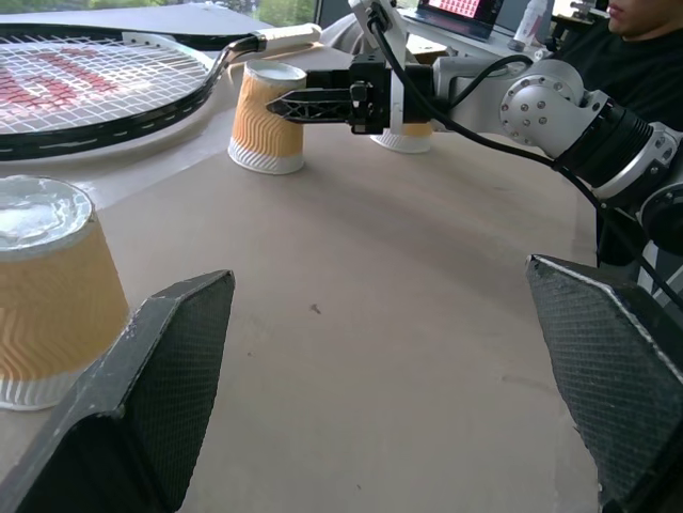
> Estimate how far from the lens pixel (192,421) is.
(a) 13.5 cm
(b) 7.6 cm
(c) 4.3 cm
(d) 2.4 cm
(b)
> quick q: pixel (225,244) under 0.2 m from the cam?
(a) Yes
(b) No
(b)
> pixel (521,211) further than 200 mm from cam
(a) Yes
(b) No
(a)
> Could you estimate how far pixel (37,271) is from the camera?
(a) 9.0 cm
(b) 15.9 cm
(b)
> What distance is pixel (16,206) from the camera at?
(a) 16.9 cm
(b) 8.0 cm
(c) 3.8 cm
(a)
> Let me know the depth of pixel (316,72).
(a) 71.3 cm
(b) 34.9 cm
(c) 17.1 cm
(b)
